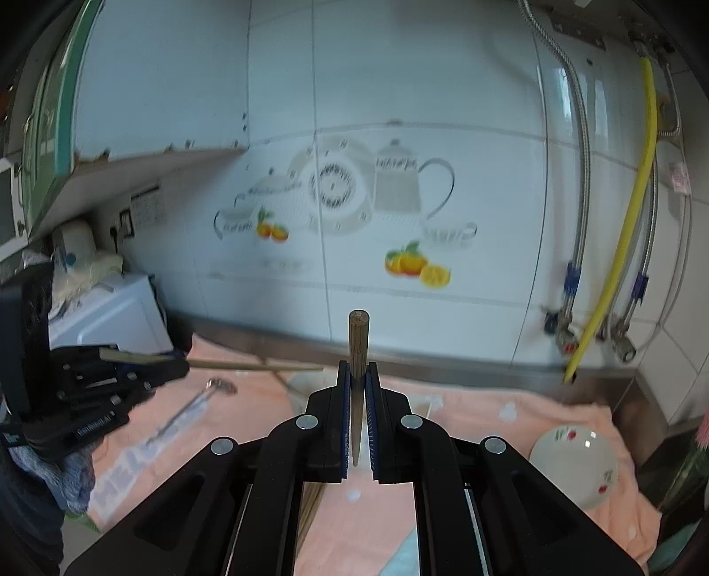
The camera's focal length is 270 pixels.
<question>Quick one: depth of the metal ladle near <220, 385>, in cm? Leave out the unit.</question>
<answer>50.3</answer>
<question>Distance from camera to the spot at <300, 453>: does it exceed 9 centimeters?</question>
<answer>No.</answer>
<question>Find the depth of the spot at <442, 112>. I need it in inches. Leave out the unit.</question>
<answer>11.0</answer>
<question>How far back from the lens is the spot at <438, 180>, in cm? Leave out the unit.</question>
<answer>32.5</answer>
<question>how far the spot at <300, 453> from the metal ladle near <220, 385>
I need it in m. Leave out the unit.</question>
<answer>0.528</answer>
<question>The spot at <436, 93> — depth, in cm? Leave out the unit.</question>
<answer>26.9</answer>
